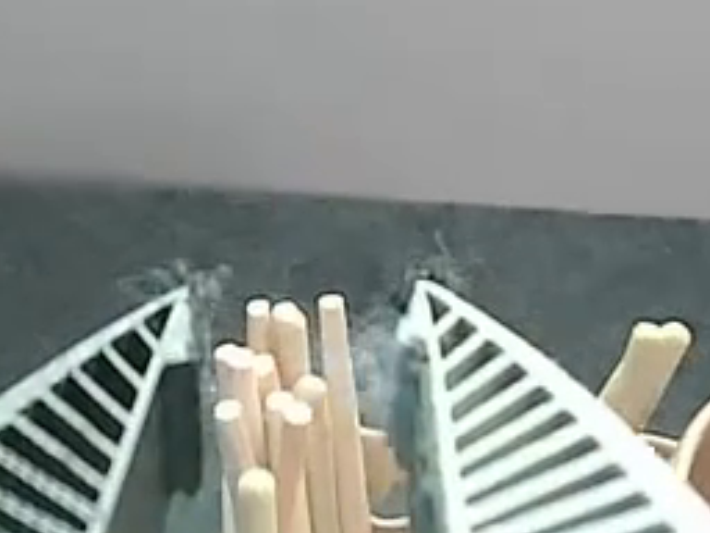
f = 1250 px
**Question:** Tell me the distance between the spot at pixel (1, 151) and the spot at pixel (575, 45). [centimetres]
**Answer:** 21.5 cm or so.

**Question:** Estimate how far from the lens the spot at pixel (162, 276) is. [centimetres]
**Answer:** 44.9 cm.

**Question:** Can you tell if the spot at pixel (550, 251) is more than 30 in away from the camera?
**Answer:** no

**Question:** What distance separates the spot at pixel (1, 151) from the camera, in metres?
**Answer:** The depth is 0.454 m.

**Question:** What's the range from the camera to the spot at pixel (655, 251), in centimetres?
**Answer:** About 52.5 cm.

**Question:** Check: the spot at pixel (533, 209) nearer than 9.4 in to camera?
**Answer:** no

